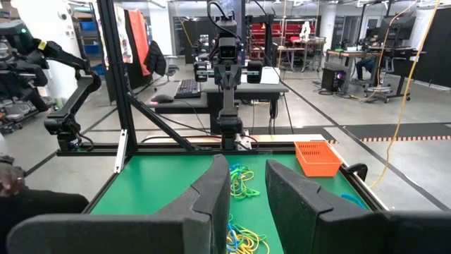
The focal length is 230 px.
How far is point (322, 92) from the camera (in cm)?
472.1
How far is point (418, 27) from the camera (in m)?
3.697
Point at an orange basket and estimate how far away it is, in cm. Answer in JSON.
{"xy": [318, 155], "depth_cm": 80.6}
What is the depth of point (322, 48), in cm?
495.7
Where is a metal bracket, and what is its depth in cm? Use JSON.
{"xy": [124, 135], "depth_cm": 78.5}
